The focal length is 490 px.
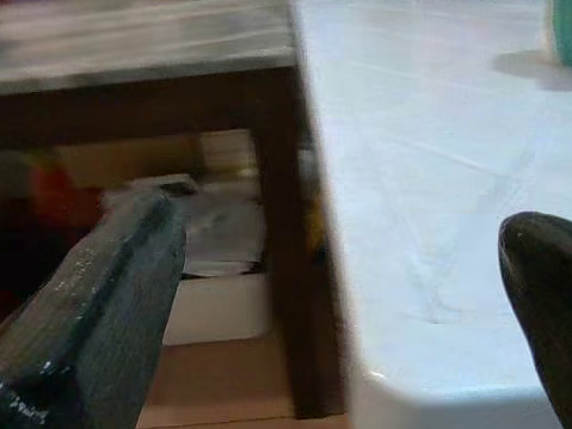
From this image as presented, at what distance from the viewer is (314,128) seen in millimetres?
354

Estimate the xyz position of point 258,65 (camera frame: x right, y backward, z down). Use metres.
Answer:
(-0.028, -0.508, -0.158)

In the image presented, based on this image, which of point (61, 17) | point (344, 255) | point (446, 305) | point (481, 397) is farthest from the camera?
point (61, 17)

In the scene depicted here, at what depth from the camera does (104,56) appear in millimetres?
539

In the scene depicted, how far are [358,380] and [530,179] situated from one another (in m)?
0.15

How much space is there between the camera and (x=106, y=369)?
2.70 inches

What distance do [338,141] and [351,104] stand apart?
0.06 metres

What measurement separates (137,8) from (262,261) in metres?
0.50

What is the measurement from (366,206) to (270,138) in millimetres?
344

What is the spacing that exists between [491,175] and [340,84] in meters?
0.18

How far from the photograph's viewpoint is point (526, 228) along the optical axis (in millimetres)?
92

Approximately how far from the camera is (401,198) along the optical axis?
9.94 inches

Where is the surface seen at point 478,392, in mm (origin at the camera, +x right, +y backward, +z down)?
(62, -154, 57)

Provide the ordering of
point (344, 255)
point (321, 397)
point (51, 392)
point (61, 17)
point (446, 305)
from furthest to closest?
point (321, 397)
point (61, 17)
point (344, 255)
point (446, 305)
point (51, 392)

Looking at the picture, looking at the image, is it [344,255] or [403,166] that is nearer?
[344,255]

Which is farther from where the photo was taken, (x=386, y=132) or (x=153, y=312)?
(x=386, y=132)

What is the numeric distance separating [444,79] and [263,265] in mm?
638

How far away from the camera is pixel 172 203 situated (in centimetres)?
10.0

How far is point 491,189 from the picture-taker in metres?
0.25

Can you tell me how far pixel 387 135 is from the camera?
0.32 m

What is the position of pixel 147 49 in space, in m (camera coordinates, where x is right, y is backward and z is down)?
(-0.156, -0.548, -0.186)

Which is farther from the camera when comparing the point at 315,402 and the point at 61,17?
the point at 315,402

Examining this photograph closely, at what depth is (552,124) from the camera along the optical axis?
12.13 inches
